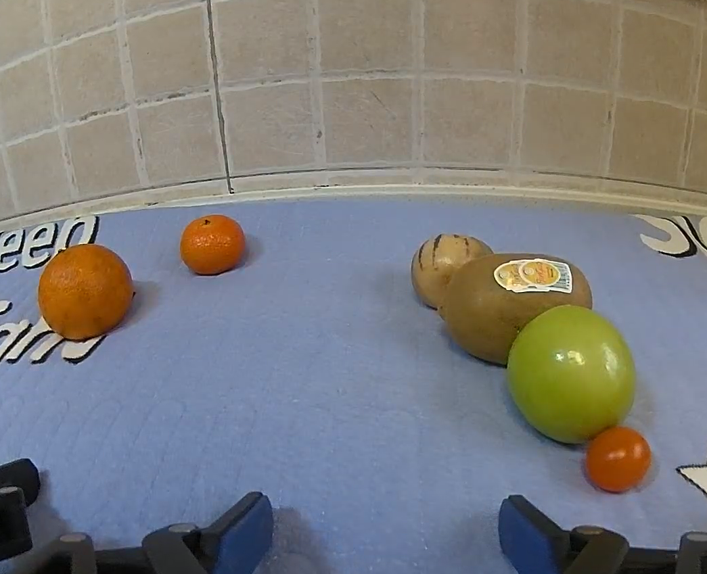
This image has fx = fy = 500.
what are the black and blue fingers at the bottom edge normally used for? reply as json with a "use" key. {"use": "gripping and picking up objects"}
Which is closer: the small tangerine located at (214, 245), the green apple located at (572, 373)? The green apple.
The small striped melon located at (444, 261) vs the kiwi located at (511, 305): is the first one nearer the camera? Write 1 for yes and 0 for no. 0
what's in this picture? several fruits, some orange, one green and one brown with a sticker, are spread out on a blue cloth in front of a beige tiled wall, with parts of a gripper at the bottom.
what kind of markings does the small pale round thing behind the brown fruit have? it has dark purplish-brown stripes on its skin.
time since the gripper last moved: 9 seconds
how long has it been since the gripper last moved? 9 seconds
